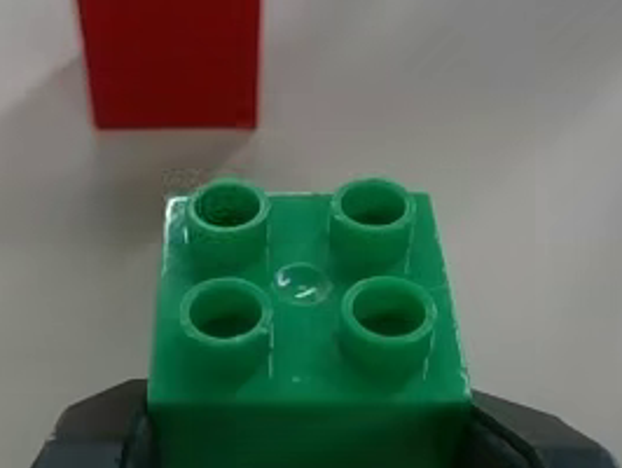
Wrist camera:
Which one is closer to the lens, point [389, 296] or point [129, 150], in this image?

point [389, 296]

Which one is closer to the lens, point [246, 76] or point [199, 223], in this image?

point [199, 223]

Which one is closer to the lens, point [302, 78] or point [195, 40], in this image?

point [195, 40]

How far back from the lens is point [267, 450] (inches)? Digits only.

3.8

